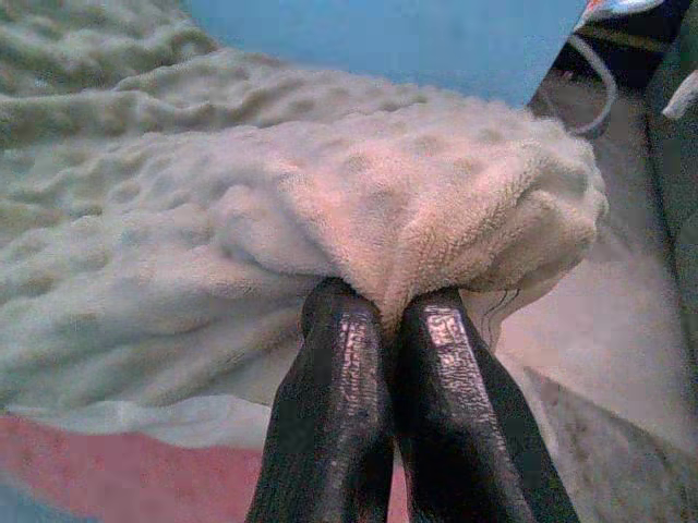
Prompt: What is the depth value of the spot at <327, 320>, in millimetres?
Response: 71

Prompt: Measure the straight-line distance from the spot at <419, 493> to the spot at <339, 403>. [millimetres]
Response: 22

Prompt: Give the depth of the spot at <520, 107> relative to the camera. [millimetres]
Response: 283

